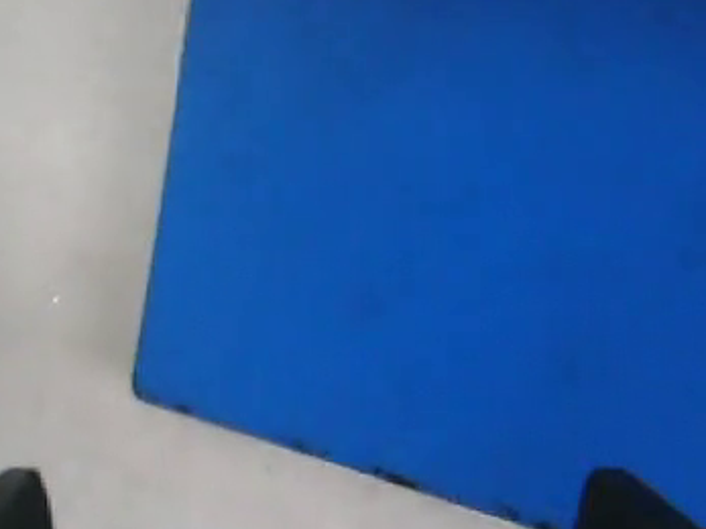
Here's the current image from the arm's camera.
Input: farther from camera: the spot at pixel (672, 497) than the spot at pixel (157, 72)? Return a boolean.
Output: false
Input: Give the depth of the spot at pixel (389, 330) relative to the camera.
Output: 23.5cm
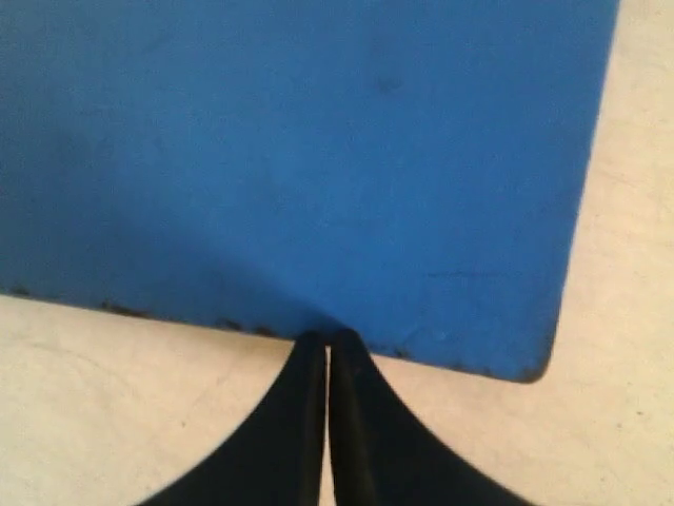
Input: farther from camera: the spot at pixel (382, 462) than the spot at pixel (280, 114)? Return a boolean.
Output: false
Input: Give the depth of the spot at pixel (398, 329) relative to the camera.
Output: 11.7cm
